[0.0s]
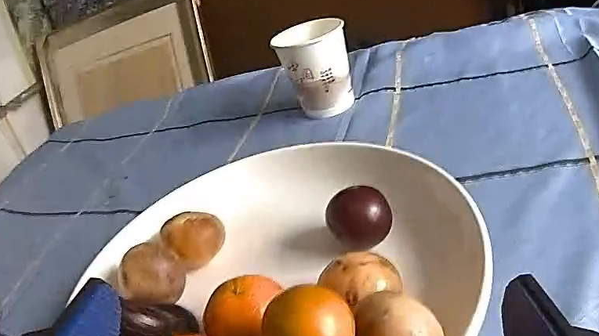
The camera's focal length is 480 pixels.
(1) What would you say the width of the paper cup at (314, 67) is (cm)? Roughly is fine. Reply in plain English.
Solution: The width of the paper cup at (314, 67) is 6 centimetres.
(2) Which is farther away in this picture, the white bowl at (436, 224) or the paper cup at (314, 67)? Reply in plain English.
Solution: Between the white bowl at (436, 224) and the paper cup at (314, 67), the object deeper in the scene is the paper cup.
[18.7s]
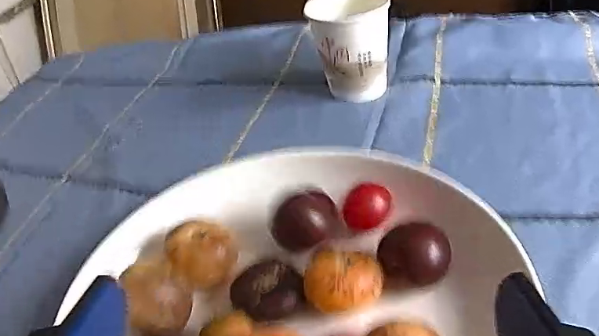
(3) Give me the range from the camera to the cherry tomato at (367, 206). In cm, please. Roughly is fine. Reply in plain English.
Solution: The cherry tomato at (367, 206) is at a depth of 29 centimetres.
